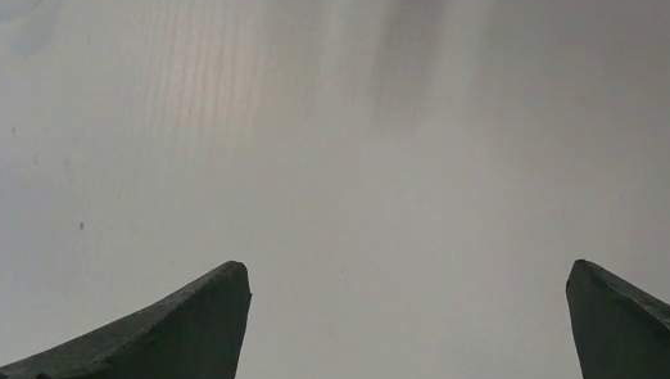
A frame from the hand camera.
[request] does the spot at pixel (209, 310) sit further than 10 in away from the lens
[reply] Nope
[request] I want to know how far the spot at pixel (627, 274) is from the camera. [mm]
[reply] That's 191 mm.
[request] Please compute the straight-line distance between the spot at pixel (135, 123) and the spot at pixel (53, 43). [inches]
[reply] About 2.3 in.
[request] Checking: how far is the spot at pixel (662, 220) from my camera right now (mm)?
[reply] 188 mm or so.
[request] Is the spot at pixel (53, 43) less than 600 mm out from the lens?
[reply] Yep
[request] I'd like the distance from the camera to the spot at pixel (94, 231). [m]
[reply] It's roughly 0.262 m from the lens.
